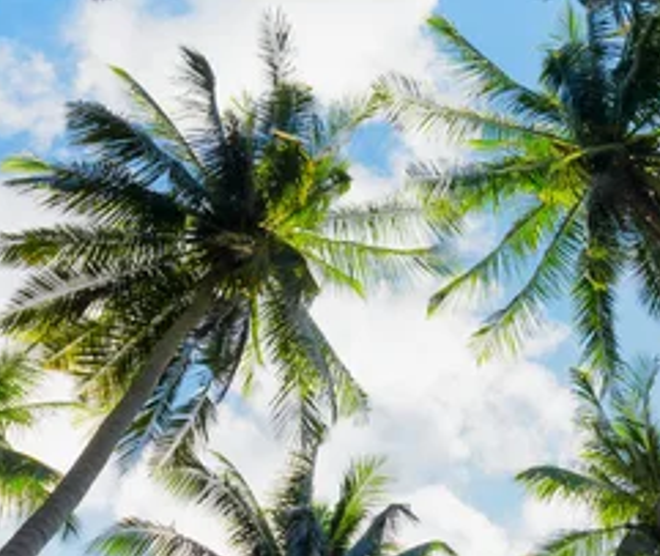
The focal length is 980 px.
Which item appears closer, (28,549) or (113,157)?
(28,549)

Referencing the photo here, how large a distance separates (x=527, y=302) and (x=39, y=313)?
299 inches

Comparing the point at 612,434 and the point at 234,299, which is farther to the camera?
the point at 612,434

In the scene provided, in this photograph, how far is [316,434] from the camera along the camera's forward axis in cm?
1495

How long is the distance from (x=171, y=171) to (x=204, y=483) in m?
5.62

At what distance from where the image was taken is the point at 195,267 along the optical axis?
14991 millimetres

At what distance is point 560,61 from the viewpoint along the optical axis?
51.8 ft

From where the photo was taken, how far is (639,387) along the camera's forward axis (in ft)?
59.4

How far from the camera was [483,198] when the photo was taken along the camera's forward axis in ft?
52.6

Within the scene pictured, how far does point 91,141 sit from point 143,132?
770 mm

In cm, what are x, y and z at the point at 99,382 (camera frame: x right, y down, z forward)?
(-342, 153, 1507)

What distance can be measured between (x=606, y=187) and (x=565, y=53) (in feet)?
7.98

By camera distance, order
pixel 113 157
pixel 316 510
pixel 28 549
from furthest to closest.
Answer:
pixel 316 510
pixel 113 157
pixel 28 549

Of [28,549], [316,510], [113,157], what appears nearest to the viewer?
[28,549]

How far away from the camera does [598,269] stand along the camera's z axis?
52.6 ft

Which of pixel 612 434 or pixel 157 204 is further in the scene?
pixel 612 434

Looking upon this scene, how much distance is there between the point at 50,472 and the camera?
1495cm

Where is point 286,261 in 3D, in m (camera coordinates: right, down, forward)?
(-0.64, -0.26, 14.93)

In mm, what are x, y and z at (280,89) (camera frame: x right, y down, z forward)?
(-770, -3028, 15631)

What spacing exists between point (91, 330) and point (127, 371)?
85 cm

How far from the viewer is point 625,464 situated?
704 inches

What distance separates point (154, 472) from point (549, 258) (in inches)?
274

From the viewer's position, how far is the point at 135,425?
46.9ft
